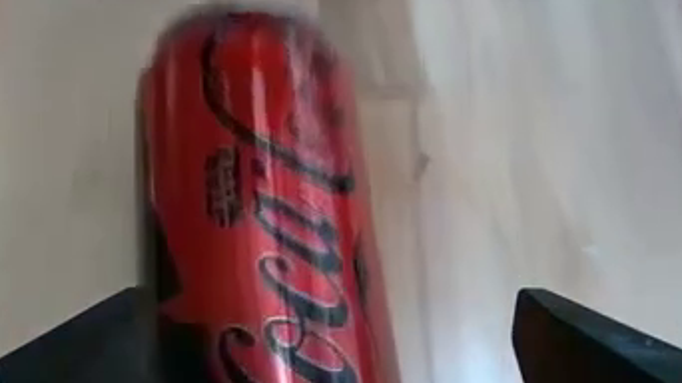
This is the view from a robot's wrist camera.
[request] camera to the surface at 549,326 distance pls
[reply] Depth: 9.8 cm.
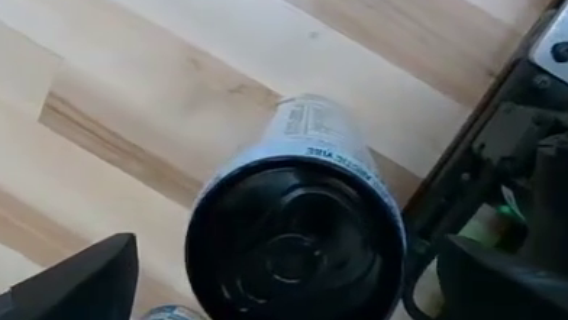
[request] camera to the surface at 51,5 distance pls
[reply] Depth: 25.7 cm.
